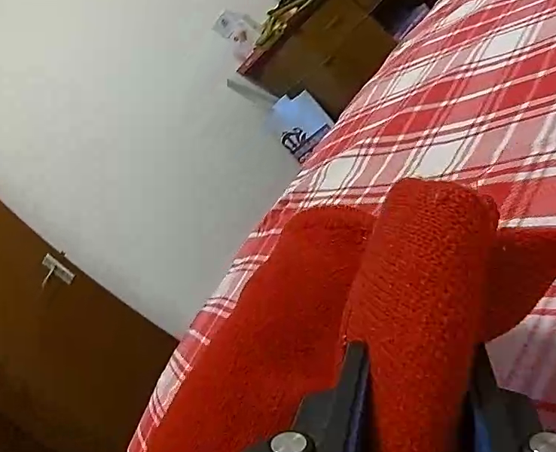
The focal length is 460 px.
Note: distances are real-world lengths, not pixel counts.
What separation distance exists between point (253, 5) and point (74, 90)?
38.34 inches

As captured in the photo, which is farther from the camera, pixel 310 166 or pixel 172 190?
pixel 172 190

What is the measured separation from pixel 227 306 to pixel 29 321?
1.432 meters

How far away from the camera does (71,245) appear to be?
192.5 centimetres

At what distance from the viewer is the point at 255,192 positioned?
220.5 cm

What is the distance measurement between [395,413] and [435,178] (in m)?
0.309

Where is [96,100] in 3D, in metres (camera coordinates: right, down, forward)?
(-0.860, -0.554, 1.961)

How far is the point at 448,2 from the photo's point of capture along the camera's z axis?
73.3cm

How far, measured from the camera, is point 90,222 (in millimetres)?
1956

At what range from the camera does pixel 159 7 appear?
80.07 inches

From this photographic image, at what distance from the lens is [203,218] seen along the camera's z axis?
2.129 metres

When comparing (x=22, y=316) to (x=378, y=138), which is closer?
(x=378, y=138)

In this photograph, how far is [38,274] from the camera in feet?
5.607

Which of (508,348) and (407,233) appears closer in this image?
(407,233)

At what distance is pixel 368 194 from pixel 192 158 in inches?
69.25

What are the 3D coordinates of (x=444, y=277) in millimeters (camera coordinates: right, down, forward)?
(37, 12, 99)

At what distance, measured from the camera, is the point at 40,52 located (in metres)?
1.868

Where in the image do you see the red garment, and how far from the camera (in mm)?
(423, 259), 103 mm
